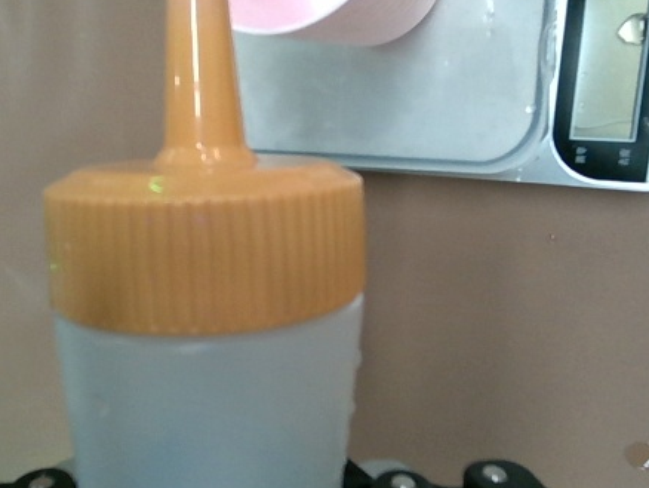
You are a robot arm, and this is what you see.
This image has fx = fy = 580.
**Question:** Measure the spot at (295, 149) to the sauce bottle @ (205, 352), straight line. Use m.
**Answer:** 0.170 meters.

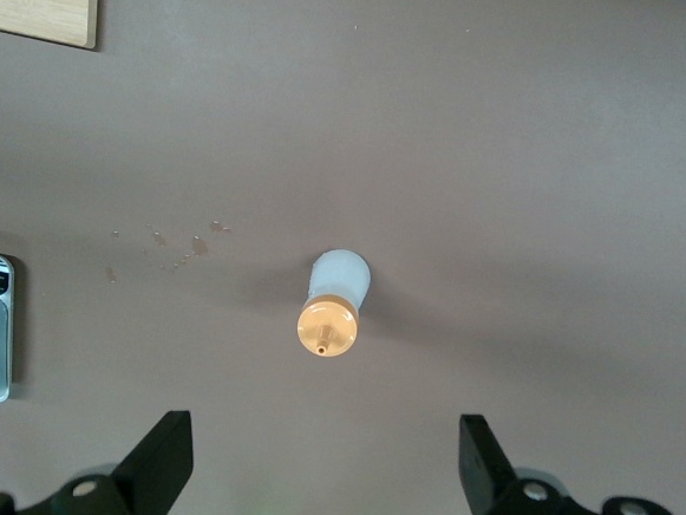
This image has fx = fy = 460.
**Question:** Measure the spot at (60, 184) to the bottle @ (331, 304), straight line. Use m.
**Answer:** 0.383 meters.

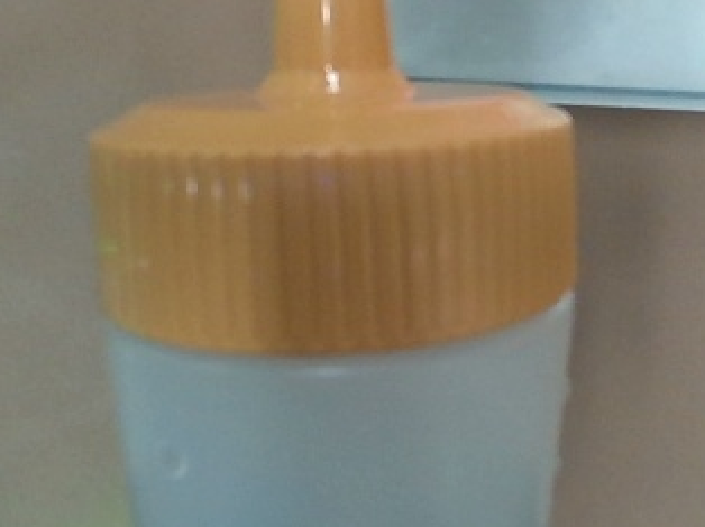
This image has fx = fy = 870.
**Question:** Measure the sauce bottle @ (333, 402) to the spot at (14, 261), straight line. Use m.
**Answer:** 0.345 meters.

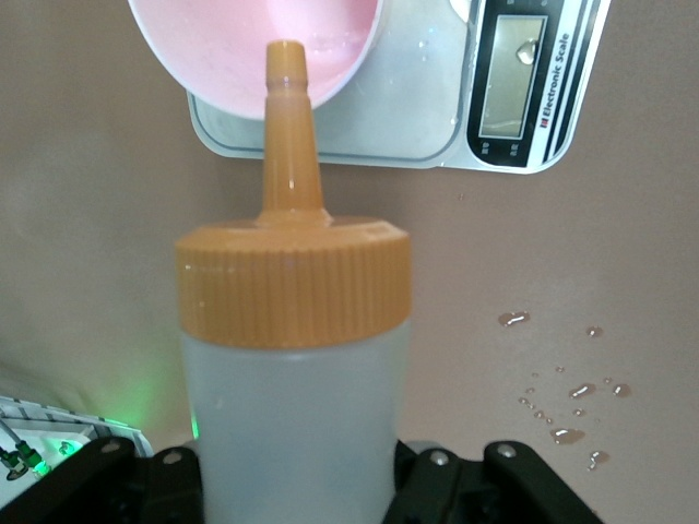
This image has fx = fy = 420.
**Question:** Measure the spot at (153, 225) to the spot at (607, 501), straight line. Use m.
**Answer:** 0.442 meters.

